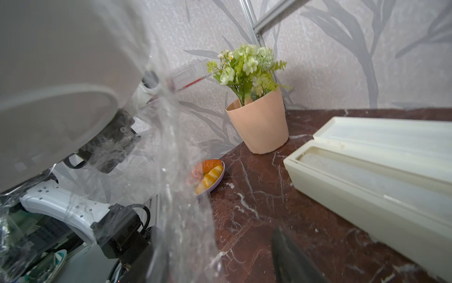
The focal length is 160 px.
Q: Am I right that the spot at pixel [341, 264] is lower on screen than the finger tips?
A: yes
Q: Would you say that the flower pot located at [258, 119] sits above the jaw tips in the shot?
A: yes
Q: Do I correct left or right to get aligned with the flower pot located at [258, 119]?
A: right
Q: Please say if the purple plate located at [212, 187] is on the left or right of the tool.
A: left
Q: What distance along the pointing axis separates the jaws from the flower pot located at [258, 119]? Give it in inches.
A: 16.1
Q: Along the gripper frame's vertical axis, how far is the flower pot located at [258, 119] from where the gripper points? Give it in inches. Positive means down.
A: 2.9
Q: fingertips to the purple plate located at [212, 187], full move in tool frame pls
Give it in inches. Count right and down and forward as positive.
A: [-1.2, 10.2, 13.1]
